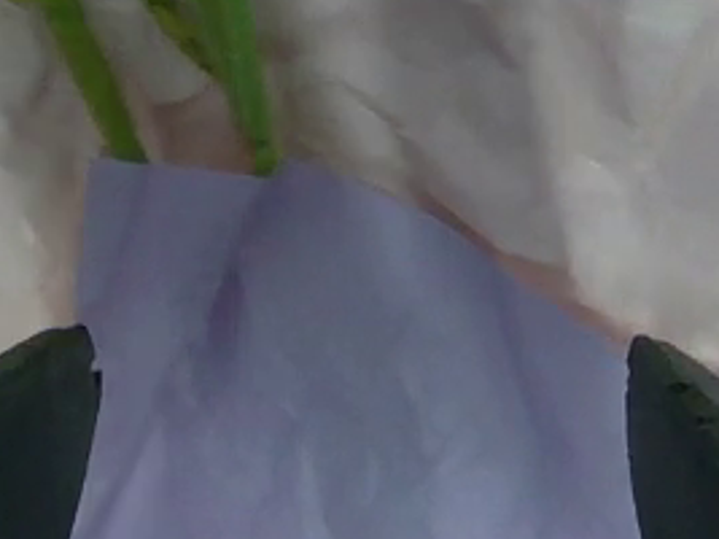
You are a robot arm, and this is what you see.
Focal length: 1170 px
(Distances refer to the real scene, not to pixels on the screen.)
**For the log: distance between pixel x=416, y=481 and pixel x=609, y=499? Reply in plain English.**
distance from pixel x=416, y=481 to pixel x=609, y=499 is roughly 3.2 cm

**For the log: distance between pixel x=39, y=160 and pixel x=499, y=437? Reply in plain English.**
distance from pixel x=39, y=160 to pixel x=499, y=437 is roughly 9.2 cm

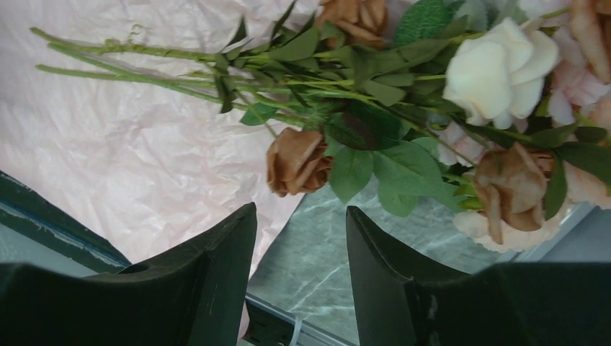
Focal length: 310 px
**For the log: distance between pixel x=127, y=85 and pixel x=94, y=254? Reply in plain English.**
distance from pixel x=127, y=85 to pixel x=94, y=254 is roughly 30.0 cm

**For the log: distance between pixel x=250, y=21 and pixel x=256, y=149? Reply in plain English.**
distance from pixel x=250, y=21 to pixel x=256, y=149 is roughly 10.8 cm

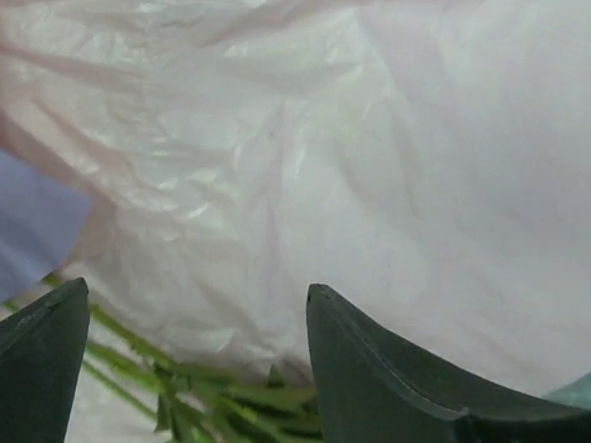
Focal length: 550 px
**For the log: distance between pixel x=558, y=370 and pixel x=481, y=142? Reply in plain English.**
distance from pixel x=558, y=370 to pixel x=481, y=142 is roughly 12.4 cm

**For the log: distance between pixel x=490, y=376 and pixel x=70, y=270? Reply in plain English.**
distance from pixel x=490, y=376 to pixel x=70, y=270 is roughly 22.4 cm

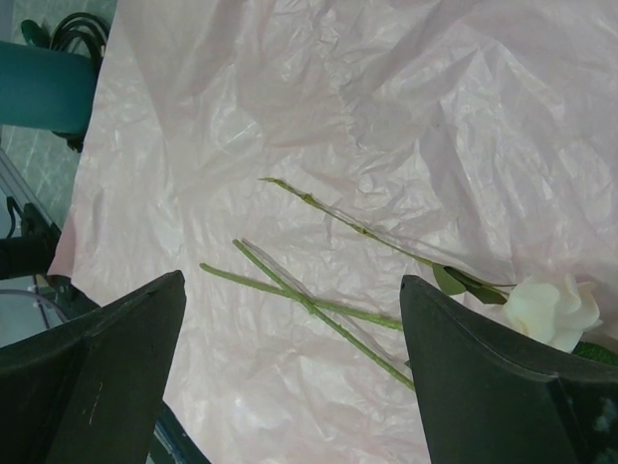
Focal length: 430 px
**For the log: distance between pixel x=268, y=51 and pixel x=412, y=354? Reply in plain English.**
distance from pixel x=268, y=51 to pixel x=412, y=354 is roughly 27.6 cm

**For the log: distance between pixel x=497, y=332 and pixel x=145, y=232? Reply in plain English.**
distance from pixel x=497, y=332 to pixel x=145, y=232 is roughly 45.6 cm

